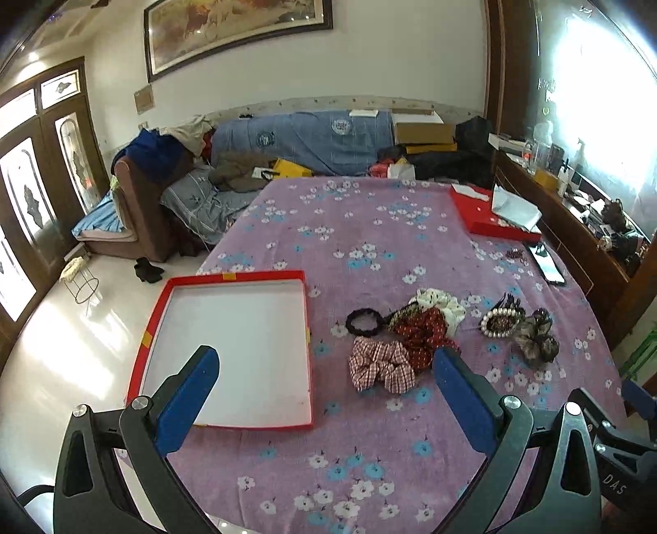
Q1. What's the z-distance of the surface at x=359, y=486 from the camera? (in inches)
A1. 8.0 inches

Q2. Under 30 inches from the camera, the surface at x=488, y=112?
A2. no

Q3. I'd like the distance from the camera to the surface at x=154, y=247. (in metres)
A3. 1.634 metres

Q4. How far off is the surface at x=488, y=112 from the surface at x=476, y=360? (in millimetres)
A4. 1743 millimetres

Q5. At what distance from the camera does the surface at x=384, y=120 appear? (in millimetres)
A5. 1501 millimetres

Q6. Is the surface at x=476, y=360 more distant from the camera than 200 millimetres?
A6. yes

